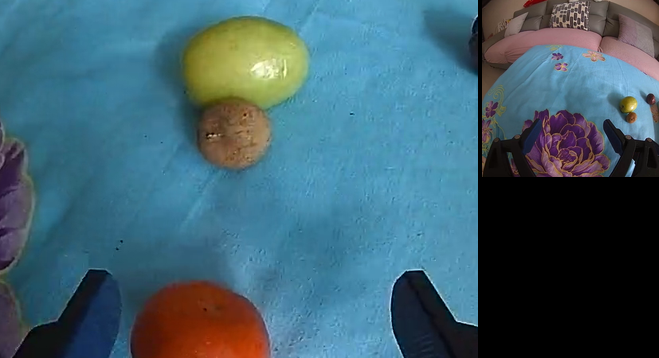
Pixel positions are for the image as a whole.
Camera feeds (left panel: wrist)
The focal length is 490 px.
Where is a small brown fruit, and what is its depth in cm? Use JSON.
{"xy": [235, 133], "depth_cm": 16.8}
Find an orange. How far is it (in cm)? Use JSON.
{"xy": [201, 346], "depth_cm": 11.5}
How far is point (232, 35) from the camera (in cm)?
18.2
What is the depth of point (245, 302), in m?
0.13
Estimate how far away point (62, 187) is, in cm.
18.2
